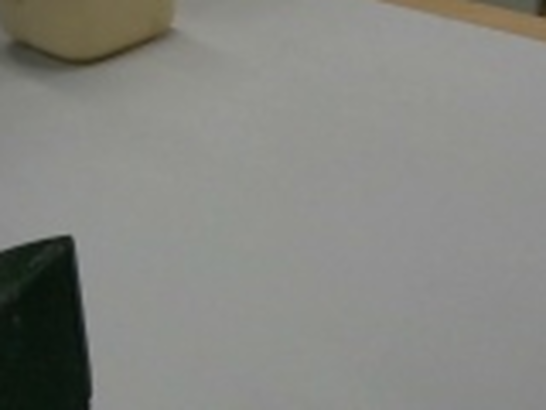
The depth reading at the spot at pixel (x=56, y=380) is 3.2 in.
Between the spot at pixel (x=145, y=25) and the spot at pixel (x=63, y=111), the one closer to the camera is the spot at pixel (x=63, y=111).
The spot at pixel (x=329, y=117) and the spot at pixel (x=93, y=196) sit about 4.6 in from each other.
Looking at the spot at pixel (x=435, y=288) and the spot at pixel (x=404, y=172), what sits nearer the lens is the spot at pixel (x=435, y=288).
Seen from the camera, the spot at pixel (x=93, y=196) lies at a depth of 12.1 in.
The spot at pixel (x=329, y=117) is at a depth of 14.0 in.
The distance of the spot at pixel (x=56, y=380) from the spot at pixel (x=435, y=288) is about 7.1 in.
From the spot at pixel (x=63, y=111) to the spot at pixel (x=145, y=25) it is 3.4 in.
